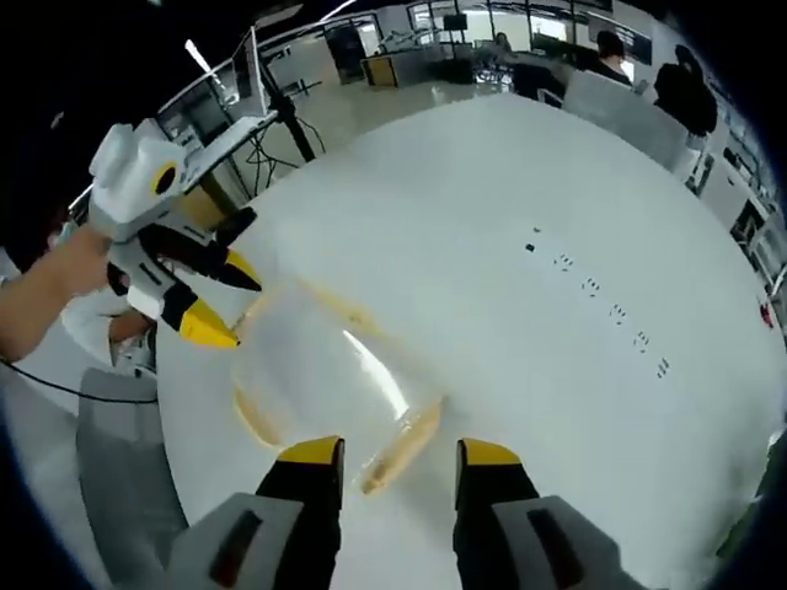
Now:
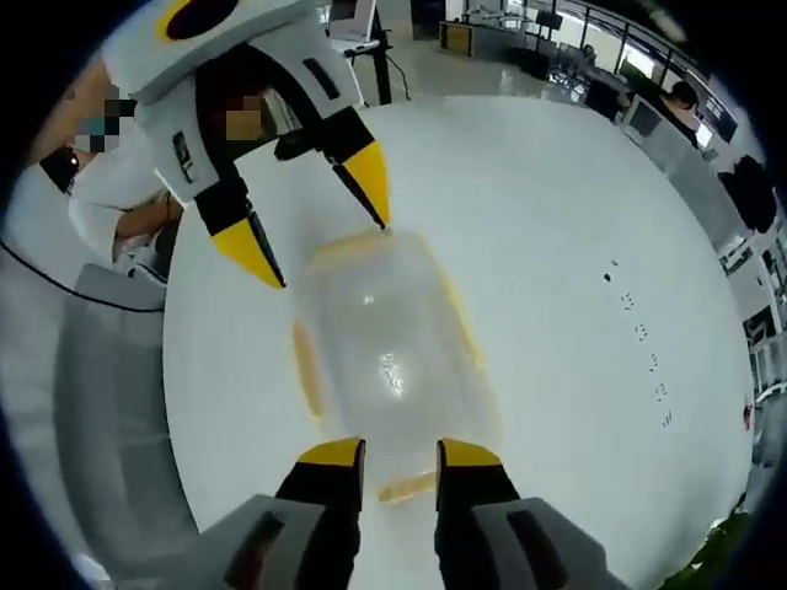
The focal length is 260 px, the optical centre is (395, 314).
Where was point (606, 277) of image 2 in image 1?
[529, 247]
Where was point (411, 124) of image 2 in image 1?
[322, 178]
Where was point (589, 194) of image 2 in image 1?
[500, 174]
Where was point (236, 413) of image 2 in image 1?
[224, 468]
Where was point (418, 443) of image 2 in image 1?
[363, 466]
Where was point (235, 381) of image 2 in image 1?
[218, 442]
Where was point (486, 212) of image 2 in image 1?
[390, 235]
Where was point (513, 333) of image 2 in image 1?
[432, 340]
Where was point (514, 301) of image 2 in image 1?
[428, 309]
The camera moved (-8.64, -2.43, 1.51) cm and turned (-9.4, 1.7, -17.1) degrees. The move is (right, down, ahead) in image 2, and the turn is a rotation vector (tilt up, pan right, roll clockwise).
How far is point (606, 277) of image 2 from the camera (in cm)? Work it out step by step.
Match in image 1: (529, 247)
Lens distortion: too large to triangulate
Depth ≈ 23.8 cm
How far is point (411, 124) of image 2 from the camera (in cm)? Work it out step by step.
Match in image 1: (322, 178)
Lens distortion: too large to triangulate
Depth ≈ 36.8 cm
